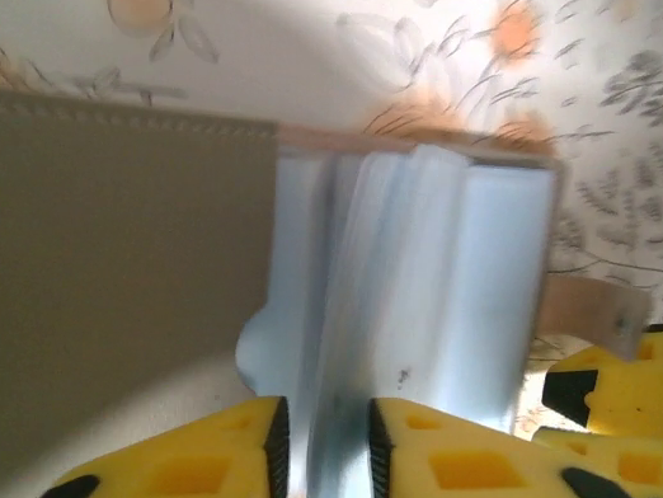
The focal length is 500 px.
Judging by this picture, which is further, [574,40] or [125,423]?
[574,40]

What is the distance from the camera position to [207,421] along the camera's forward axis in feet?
0.261

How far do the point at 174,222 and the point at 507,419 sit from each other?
0.384ft

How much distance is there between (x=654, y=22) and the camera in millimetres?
170

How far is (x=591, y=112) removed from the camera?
0.165 metres

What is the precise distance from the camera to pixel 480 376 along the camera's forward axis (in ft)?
0.481

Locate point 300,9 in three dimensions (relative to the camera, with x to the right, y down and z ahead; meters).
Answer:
(-0.007, -0.056, 0.113)

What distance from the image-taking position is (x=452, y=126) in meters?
0.140

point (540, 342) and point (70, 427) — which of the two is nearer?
point (70, 427)

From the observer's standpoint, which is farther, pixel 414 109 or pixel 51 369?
pixel 414 109

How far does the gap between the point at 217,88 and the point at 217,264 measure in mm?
40

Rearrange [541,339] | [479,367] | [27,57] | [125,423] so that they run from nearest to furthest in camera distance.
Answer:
[27,57]
[125,423]
[479,367]
[541,339]

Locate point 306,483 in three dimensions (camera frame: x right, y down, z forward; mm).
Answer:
(-6, 59, 126)

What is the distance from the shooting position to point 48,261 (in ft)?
0.325

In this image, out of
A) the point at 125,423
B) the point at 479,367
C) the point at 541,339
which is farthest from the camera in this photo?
the point at 541,339

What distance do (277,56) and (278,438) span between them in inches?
3.23

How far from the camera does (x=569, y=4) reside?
15.0 cm

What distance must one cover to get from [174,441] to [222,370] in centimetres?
4.9

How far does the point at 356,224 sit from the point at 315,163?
0.017 metres

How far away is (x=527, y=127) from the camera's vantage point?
0.153 metres

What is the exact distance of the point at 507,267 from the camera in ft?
0.465

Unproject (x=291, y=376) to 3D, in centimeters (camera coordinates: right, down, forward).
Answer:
(-1.0, 3.1, 11.9)

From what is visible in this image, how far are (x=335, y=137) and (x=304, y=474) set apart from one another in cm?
8.6
